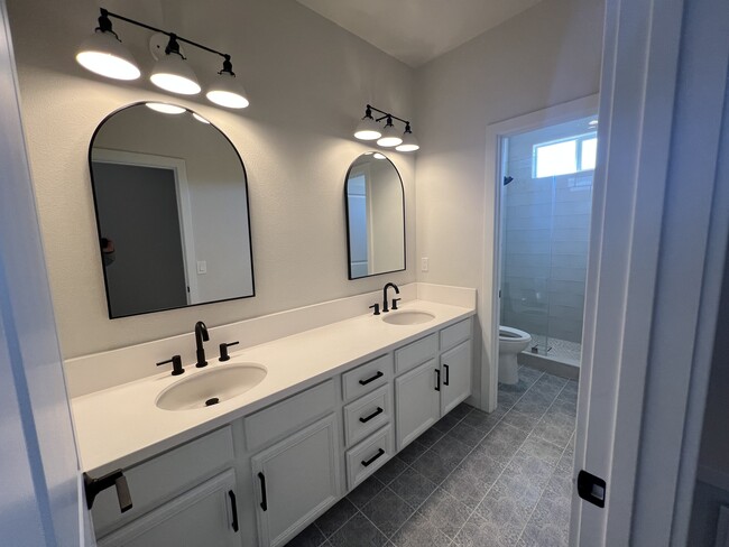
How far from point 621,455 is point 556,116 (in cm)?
187

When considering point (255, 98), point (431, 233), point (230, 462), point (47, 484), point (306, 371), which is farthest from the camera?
point (431, 233)

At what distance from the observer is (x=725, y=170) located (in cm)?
39

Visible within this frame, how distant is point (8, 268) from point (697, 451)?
0.87 metres

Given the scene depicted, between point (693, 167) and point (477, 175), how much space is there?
1.82 metres

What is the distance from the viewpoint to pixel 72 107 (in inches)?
43.3

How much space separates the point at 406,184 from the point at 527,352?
213 cm

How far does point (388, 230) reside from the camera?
2.30 metres

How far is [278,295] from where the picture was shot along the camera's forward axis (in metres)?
1.71

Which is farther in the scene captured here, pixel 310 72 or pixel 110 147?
pixel 310 72

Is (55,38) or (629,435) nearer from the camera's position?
(629,435)

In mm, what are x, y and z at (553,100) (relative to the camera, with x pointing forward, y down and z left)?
(1735, -1026, -1119)

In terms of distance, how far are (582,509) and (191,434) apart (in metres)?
1.05

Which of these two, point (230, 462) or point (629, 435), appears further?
point (230, 462)

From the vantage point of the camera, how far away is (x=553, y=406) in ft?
7.50

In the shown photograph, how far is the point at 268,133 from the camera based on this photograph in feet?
5.28

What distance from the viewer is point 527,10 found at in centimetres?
176

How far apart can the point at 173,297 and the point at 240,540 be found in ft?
3.33

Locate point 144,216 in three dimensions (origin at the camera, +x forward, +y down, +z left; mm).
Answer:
(1276, -247, 960)

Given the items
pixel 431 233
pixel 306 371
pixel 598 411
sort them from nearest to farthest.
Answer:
pixel 598 411, pixel 306 371, pixel 431 233

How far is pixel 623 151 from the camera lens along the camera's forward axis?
1.51 ft

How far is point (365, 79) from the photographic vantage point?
2031mm

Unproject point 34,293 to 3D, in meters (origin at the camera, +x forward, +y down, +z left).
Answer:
(0.39, 0.03, 0.44)
